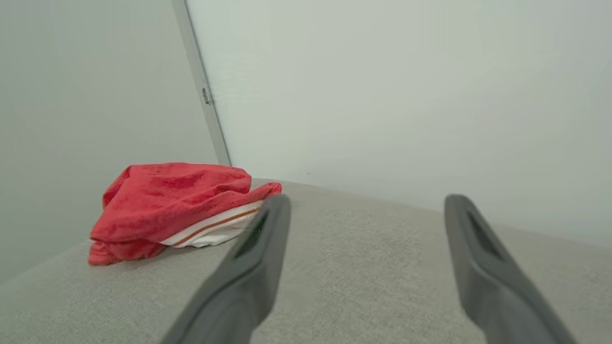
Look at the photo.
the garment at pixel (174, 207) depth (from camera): 435 millimeters.
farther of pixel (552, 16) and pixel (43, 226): Pixel (43, 226).
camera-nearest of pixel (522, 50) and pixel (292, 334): Pixel (292, 334).
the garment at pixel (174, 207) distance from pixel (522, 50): 458 millimeters.
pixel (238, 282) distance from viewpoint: 83 millimeters.
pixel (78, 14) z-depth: 765 millimeters.
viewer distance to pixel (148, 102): 876 millimeters.
